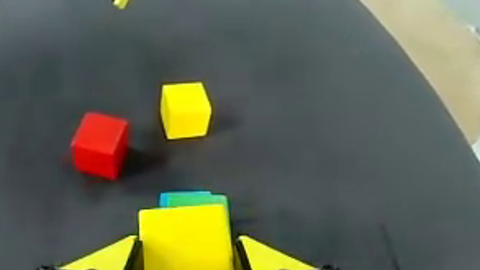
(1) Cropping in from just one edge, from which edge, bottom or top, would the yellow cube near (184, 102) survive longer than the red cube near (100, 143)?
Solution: bottom
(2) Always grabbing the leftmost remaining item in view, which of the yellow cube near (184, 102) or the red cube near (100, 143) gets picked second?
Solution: the yellow cube
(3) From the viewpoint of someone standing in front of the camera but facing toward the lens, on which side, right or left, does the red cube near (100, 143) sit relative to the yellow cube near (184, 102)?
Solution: right
